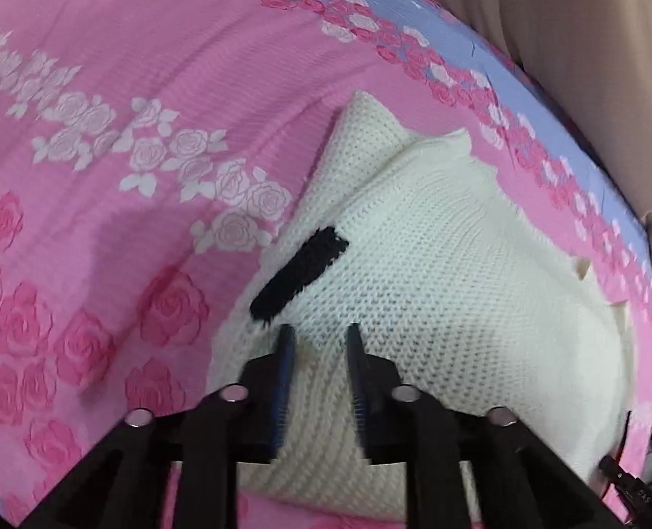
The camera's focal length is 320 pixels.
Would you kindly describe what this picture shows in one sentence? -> A black two-fingered gripper is positioned over a folded white knitted item with a black patch, lying on a pink fabric printed with roses.
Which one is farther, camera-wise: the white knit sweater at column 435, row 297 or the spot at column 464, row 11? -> The spot at column 464, row 11
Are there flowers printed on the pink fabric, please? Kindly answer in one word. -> Yes
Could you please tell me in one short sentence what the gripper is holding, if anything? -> The gripper's jaws are open and don't appear to be holding anything.
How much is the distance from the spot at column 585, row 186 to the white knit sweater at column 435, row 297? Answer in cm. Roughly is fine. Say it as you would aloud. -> Forty-eight centimetres
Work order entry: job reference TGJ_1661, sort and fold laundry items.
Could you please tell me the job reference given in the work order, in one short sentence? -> The job reference is TGJ_1661.
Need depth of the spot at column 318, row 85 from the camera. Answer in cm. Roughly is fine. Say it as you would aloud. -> Twenty-two centimetres
